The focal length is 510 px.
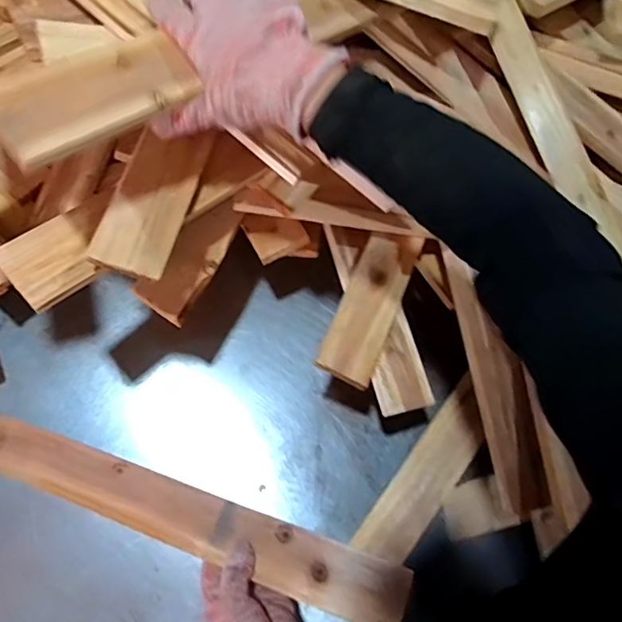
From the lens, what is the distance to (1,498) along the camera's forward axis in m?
0.576

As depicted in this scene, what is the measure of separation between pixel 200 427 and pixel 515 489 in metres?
0.364

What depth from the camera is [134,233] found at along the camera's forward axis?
42.0 centimetres

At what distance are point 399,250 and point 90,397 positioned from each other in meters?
0.414

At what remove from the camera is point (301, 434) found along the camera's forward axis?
0.632 metres

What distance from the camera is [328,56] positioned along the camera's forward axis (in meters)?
0.358

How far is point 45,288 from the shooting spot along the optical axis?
40.9 centimetres

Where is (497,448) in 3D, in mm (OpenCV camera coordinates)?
(193, 142, 531)

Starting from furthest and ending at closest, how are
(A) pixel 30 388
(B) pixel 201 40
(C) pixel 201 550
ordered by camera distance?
(A) pixel 30 388
(C) pixel 201 550
(B) pixel 201 40

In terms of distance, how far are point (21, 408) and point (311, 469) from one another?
1.182ft

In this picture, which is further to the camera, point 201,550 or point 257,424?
point 257,424

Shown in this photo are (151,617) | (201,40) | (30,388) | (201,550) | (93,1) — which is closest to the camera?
(201,40)

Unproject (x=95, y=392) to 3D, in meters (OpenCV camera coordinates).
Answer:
(-0.268, 0.101, 0.630)

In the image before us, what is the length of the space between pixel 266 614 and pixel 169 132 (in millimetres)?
427

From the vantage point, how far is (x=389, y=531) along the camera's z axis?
1.871 ft

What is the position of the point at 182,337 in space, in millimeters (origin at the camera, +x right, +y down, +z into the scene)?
(-169, 35, 668)

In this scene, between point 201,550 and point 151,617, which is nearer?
point 201,550

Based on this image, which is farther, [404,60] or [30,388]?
[30,388]

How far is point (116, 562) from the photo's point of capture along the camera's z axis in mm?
565

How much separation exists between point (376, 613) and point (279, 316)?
14.25 inches

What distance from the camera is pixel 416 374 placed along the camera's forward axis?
0.556 m

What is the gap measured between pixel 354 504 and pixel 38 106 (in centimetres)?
50.9

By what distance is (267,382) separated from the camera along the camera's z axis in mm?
654
